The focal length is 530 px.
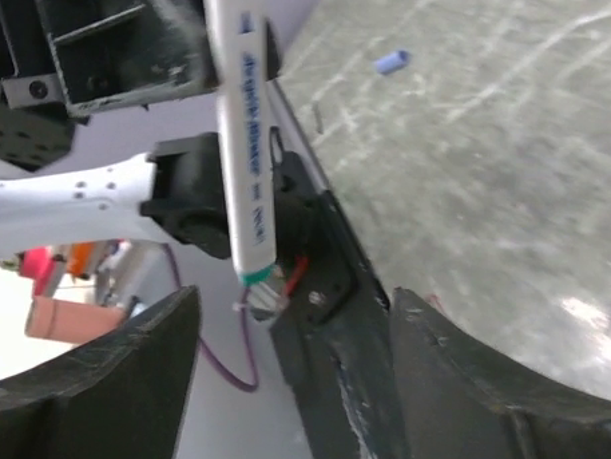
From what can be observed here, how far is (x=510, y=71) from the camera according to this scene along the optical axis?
35.9 centimetres

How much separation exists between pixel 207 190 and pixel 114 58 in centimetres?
22.6

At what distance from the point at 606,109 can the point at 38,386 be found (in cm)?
31.6

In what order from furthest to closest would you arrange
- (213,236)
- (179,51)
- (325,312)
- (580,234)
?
(325,312), (213,236), (580,234), (179,51)

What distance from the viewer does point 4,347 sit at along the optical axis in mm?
2398

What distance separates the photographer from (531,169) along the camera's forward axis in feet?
1.064

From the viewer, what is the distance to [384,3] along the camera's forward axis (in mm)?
508

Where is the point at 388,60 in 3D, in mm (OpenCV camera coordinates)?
(73, -148, 463)

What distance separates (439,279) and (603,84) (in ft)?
0.506

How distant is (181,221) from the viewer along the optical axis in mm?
397

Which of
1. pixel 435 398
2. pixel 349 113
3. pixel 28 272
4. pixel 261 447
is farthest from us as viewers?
pixel 28 272

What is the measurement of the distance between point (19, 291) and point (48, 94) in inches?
109.90

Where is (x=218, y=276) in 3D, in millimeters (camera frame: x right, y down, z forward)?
(-103, 56, 624)

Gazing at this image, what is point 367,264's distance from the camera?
0.424 m

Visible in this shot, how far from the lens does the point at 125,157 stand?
0.717 metres

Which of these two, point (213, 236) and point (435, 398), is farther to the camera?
point (213, 236)

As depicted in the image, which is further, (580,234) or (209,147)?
(209,147)

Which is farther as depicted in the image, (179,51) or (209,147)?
(209,147)

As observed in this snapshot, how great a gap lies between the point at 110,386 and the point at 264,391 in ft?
1.365

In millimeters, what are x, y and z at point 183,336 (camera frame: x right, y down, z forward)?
(-29, 26, 127)

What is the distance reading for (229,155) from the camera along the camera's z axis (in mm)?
136

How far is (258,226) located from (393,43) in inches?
14.91

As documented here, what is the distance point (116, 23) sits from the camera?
15.7 cm
